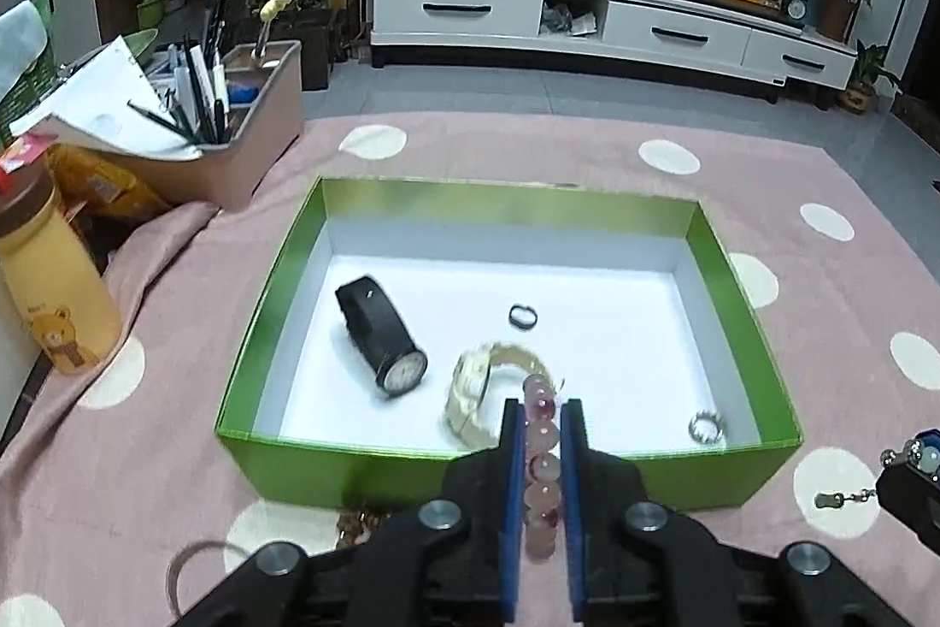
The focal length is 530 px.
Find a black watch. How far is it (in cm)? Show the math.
Position in the image: (382, 337)
Edges: (352, 280), (411, 389)
Size in the image = √((411 - 352)² + (389 - 280)²) = 124 px
True size ≈ 7.2 cm
Distance from the camera = focal length · true size / size in the image = 530 · 7.2 / 124 = 30.8 cm
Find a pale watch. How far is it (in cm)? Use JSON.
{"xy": [476, 386], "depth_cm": 27.1}
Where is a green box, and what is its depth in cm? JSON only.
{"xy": [411, 477], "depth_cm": 21.5}
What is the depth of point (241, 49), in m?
0.462
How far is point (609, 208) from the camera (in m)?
0.371
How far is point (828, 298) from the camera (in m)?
0.427
